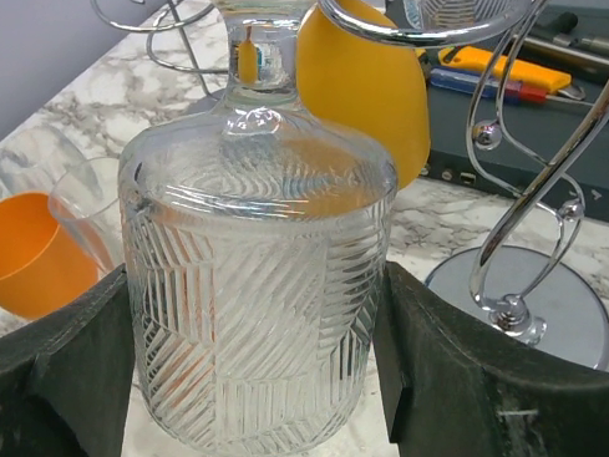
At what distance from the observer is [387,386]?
0.131 metres

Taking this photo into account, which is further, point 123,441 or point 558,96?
point 558,96

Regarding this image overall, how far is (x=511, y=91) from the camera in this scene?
0.493 metres

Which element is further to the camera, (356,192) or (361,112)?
(361,112)

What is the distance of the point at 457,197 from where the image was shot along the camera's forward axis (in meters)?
0.497

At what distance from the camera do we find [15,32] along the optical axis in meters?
0.743

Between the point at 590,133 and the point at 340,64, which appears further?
the point at 590,133

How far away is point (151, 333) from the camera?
11.3cm

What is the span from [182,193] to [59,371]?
0.127ft

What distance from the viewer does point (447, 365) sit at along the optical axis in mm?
81

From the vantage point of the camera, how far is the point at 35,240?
0.386m

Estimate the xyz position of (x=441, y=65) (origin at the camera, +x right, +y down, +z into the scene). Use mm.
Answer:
(152, -181, 539)

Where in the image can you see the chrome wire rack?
[580, 133]

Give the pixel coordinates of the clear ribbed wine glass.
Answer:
(257, 233)

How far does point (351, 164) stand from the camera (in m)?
0.106

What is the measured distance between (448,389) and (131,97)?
2.445ft

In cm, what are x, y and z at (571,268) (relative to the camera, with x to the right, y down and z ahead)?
(22.9, 3.4, 42.7)

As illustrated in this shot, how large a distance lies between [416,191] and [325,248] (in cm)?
42.8

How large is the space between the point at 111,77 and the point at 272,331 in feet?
2.587
